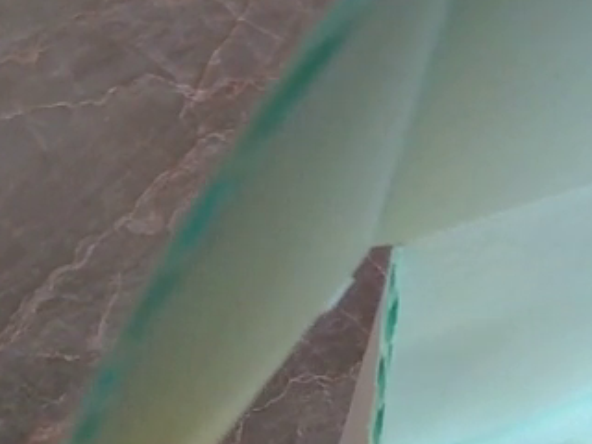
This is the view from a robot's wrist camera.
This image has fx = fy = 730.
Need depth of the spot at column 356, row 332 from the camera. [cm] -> 21 centimetres.
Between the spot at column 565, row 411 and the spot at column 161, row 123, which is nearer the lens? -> The spot at column 565, row 411.
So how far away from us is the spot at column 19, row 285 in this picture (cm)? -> 21 centimetres.
